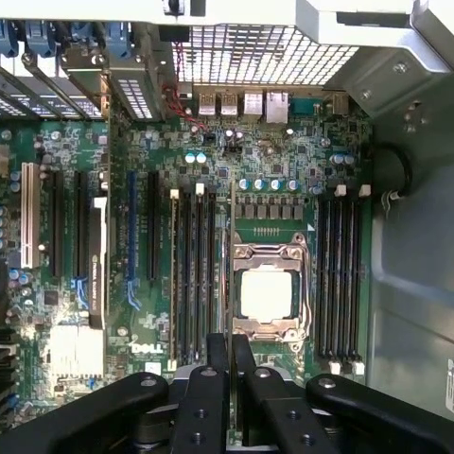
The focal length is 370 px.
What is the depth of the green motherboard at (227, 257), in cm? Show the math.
Physical size ≈ 30.5 cm
Opposite edges: (10, 269), (368, 250)
Size in pixels = √((368 - 10)² + (269 - 250)²) = 359 px
Distance = focal length × physical size / size in pixels = 370 × 30.5 / 359 = 31.4 cm
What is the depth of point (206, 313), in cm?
31.6
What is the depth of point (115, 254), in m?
0.264
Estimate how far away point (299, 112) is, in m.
0.309
